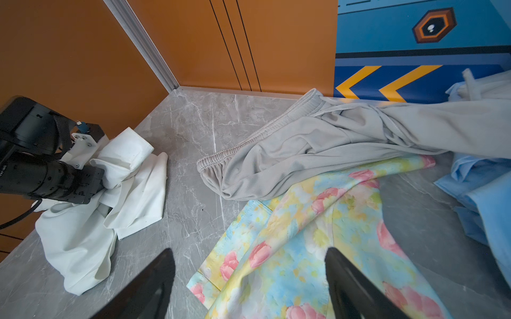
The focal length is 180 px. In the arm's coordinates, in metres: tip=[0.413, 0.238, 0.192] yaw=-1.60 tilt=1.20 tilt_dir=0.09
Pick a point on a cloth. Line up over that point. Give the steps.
Cloth: at (259, 277)
Spot straight below the gripper: (288, 289)
Gap right in the picture ≈ -0.032 m
Gap up in the picture ≈ 0.012 m
Picture right, in the arm's axes = (cos(yaw), sin(yaw)) = (cos(-1.60), sin(-1.60)) = (-0.029, -1.000)
Picture up, in the arm's axes = (-sin(yaw), cos(yaw)) = (1.000, -0.029)
Move = gap right × picture right + gap up × picture up = -0.032 × (-0.029, -1.000) + 0.012 × (1.000, -0.029) = (0.013, 0.032) m
Target = tip + move = (0.413, 0.238) + (0.013, 0.032) = (0.426, 0.270) m
Length of the move = √(0.013² + 0.032²) = 0.035 m
Already lined up (within 0.02 m)? 0.035 ≥ 0.02, so no
